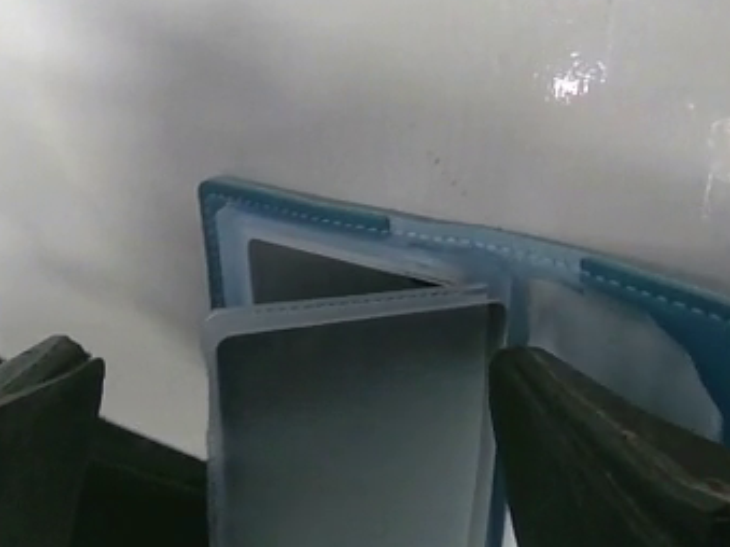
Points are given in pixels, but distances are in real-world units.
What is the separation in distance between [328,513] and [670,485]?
83mm

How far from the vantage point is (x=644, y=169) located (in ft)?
0.472

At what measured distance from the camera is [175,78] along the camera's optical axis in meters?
0.201

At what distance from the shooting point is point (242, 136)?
0.195 meters

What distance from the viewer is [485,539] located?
0.564 ft

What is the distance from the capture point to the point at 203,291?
22.5 cm

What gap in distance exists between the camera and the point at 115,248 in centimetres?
24.3

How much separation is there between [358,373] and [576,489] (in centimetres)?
5.0

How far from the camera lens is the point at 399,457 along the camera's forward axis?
157mm

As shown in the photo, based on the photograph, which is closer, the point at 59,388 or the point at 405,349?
the point at 59,388

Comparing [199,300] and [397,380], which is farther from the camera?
[199,300]

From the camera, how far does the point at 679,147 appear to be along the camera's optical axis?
13.9 centimetres

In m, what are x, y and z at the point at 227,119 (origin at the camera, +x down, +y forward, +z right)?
(-0.036, 0.196, -0.032)

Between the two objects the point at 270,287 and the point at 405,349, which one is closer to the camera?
the point at 405,349

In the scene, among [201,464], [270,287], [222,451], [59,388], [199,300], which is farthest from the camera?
[199,300]

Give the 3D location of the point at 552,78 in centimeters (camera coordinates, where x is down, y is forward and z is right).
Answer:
(-3.4, 14.7, 3.2)

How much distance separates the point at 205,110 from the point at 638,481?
0.466 feet

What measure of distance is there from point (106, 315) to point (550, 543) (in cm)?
17.6

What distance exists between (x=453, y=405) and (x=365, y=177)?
51mm

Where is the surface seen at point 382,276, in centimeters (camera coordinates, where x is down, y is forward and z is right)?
(0.1, 17.6, 0.4)

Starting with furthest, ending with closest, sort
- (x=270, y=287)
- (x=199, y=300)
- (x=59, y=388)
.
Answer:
(x=199, y=300) → (x=270, y=287) → (x=59, y=388)

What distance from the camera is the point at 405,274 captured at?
174 mm

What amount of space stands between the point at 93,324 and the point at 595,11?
0.612 ft
